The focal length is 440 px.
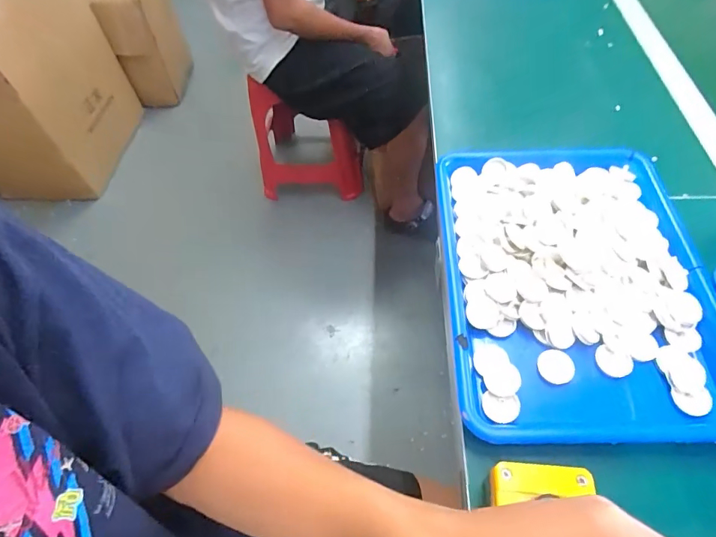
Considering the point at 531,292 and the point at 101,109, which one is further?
the point at 101,109

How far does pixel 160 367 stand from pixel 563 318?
1.137ft

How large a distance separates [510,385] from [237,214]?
1859 millimetres

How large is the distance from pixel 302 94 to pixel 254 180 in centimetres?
80.0

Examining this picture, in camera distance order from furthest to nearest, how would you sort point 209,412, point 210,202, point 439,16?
point 210,202 → point 439,16 → point 209,412

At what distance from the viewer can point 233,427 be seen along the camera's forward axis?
0.34 m

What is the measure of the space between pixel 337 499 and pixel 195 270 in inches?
81.16

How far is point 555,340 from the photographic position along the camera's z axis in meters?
0.40

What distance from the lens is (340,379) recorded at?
118.6 centimetres

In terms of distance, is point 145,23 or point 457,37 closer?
point 457,37

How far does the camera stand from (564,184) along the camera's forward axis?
0.48 m

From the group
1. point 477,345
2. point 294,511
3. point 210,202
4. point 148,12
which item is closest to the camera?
point 294,511

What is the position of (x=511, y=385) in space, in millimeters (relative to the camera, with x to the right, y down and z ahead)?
(137, 103, 378)

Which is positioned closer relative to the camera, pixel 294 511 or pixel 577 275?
pixel 294 511

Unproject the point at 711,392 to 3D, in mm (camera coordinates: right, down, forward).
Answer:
(307, 108, 360)

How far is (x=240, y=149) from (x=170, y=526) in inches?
68.51

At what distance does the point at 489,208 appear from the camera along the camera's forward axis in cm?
47.8

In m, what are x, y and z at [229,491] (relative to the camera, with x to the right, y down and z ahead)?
(-0.087, 0.153, 0.304)

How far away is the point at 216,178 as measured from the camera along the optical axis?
1995 millimetres

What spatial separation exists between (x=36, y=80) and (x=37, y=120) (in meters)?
0.12

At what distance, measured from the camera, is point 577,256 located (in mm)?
426

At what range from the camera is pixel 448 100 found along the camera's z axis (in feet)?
3.29

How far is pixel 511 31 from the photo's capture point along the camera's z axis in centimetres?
87.0
